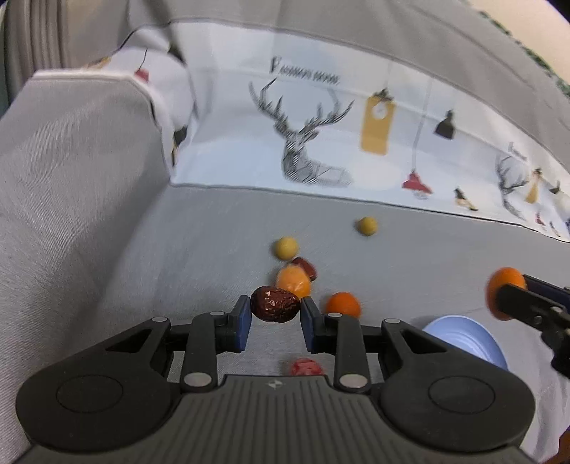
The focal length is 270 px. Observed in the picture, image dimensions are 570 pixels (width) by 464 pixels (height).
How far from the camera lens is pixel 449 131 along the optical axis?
0.457 meters

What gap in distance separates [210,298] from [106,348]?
0.684 ft

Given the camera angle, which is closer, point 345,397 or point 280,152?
point 345,397

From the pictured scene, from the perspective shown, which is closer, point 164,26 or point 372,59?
point 164,26

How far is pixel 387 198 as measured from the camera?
44.0cm

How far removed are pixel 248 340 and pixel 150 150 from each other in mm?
234

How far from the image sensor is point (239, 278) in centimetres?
29.4

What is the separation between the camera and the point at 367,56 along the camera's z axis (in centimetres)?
38.0

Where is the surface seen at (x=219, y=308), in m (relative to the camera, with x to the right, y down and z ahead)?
(-0.061, 0.074, 0.266)

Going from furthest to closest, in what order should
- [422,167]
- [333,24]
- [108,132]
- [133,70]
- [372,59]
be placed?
[422,167], [372,59], [333,24], [133,70], [108,132]

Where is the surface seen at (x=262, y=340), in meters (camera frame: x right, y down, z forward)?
(-0.016, 0.103, 0.252)

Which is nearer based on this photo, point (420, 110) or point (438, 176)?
point (420, 110)

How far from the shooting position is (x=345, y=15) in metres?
0.334

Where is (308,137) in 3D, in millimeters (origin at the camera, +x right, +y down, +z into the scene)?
(55, -180, 455)

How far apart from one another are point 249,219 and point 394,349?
296mm

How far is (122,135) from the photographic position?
218 millimetres

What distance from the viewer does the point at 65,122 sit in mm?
155

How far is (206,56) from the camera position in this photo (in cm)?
34.3

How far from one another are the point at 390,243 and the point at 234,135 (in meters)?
0.313

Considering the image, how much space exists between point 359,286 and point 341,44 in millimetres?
408

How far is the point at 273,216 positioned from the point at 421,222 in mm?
264

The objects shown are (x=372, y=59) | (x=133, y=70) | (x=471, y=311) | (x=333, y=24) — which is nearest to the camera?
(x=133, y=70)

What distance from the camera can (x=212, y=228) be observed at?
1.088 feet
